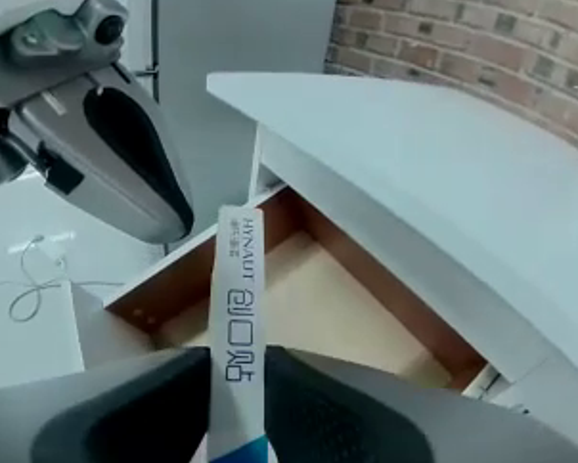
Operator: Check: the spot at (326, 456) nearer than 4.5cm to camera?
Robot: Nope
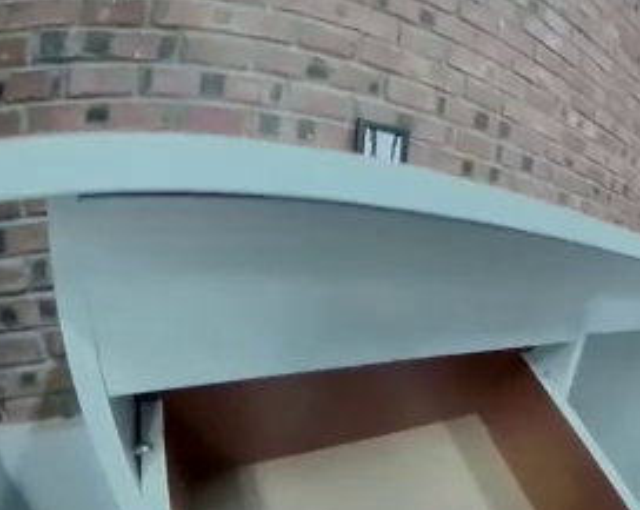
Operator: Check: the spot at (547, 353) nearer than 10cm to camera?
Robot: Nope
